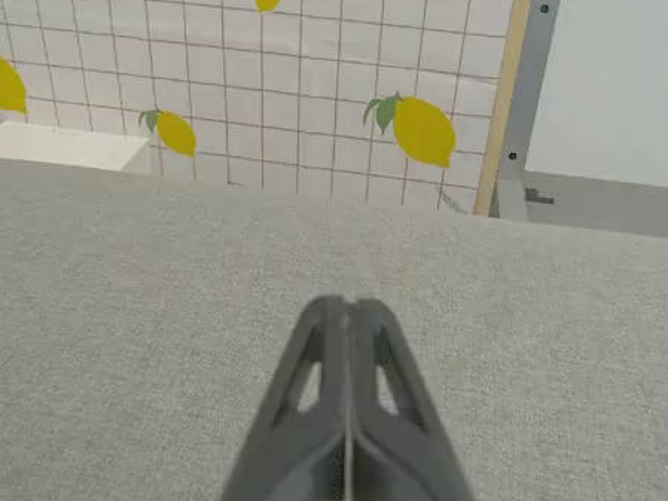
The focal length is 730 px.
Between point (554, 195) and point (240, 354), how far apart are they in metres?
0.900

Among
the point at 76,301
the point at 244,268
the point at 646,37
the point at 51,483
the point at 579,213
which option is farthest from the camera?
the point at 579,213

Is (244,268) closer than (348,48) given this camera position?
Yes

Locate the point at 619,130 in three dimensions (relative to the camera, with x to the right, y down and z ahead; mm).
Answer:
(407, -171, 1046)

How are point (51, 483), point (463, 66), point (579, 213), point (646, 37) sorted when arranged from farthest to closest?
point (579, 213)
point (646, 37)
point (463, 66)
point (51, 483)

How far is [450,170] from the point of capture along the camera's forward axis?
3.077 ft

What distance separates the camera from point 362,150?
944mm

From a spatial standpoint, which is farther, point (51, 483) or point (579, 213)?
point (579, 213)

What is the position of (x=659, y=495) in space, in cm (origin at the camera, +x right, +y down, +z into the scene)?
(12.3, 9.3, 27.6)

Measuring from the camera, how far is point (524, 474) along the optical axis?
0.275 metres

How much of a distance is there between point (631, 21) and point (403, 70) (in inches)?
13.09

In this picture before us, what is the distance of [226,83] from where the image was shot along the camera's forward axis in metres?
0.930

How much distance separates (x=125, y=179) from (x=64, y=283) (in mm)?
121

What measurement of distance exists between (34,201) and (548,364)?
0.297 metres

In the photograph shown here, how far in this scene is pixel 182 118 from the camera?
3.175ft

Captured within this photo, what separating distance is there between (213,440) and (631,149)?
94.3 centimetres

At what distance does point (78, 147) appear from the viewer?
962mm

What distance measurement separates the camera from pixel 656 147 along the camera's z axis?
41.39 inches

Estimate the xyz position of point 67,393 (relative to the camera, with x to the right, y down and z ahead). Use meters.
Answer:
(-0.107, 0.058, 0.290)

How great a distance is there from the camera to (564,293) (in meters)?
0.387

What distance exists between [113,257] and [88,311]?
0.046 metres

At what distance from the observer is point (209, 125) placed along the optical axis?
3.170ft
